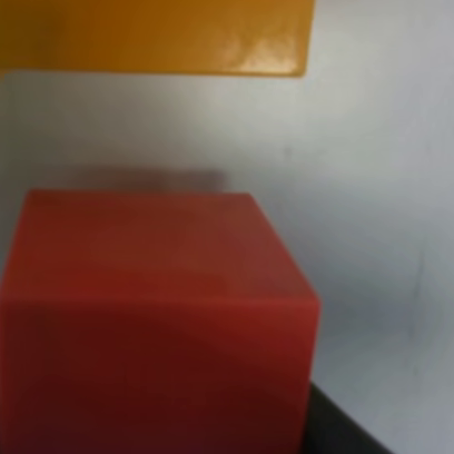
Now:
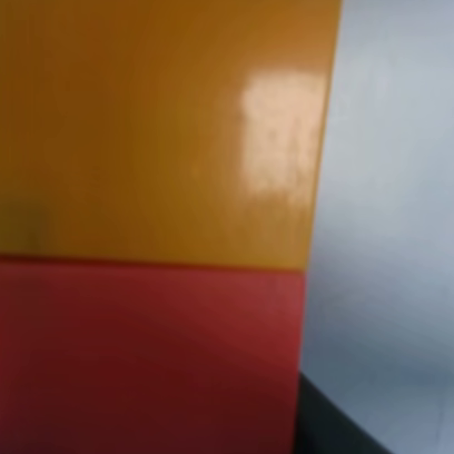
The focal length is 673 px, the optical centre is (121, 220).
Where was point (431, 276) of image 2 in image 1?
[413, 136]
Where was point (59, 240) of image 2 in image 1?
[62, 42]
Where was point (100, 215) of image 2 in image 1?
[103, 15]
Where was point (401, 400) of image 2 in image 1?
[380, 261]
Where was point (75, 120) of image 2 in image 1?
out of view
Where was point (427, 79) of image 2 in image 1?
out of view
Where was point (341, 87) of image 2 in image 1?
out of view
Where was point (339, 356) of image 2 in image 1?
[323, 218]
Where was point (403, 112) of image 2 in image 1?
out of view
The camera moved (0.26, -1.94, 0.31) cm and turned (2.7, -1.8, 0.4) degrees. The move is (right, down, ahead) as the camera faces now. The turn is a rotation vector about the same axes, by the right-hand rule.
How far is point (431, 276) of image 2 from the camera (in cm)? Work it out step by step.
Match in image 1: (413, 136)
Lens distortion: small
Corrected for the turn = (413, 136) rotated by (-2.7, 1.8, -0.4) degrees = (436, 165)
Shift in y = 165 - 276 = -111 px
Pixels from centre = 165 - 220 = -55 px
Depth = (focal length * move down - pixels from centre * move ahead) / shift = (673 * (-1.94) - (-55) * 0.31) / (-111) = (-1305.62 - (-17.05)) / (-111) = -1288.57 / (-111) = 11.6 cm
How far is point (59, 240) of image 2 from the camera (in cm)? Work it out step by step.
Match in image 1: (62, 42)
Lens distortion: small
Corrected for the turn = (62, 42) rotated by (-2.7, 1.8, -0.4) degrees = (83, 76)
Shift in y = 76 - 240 = -164 px
Pixels from centre = 76 - 220 = -144 px
Depth = (focal length * move down - pixels from centre * move ahead) / shift = (673 * (-1.94) - (-144) * 0.31) / (-164) = (-1305.62 - (-44.64)) / (-164) = -1260.98 / (-164) = 7.7 cm
